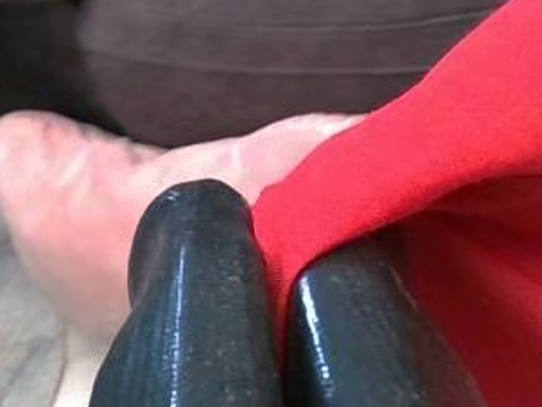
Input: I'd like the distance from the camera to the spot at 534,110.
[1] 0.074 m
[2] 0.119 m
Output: 1
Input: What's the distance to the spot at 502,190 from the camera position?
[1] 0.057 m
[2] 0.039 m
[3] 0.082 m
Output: 3
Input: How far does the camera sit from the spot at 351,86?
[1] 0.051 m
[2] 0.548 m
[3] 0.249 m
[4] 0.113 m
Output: 2
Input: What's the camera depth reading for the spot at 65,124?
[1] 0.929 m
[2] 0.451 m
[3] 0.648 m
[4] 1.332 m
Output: 3
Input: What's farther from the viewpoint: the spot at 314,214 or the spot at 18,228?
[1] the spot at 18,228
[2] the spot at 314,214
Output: 1
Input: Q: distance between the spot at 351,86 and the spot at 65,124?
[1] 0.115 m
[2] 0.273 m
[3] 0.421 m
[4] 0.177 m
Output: 2
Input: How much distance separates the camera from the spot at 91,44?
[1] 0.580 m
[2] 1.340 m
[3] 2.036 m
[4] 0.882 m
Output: 1
